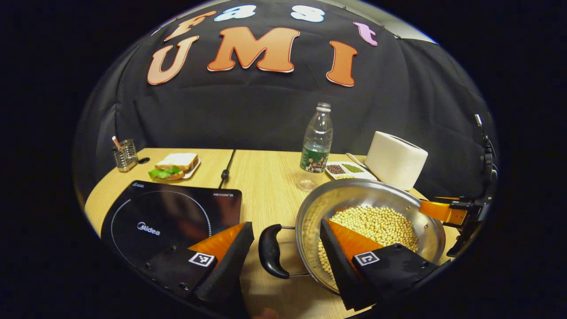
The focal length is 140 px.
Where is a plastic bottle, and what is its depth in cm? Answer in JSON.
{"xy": [317, 140], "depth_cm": 22.3}
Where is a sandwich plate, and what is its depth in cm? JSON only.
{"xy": [189, 173], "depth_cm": 33.0}
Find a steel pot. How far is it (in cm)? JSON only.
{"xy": [351, 192], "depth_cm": 26.6}
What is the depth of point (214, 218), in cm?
17.0
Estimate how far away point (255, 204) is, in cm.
27.1
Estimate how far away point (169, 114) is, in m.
0.47
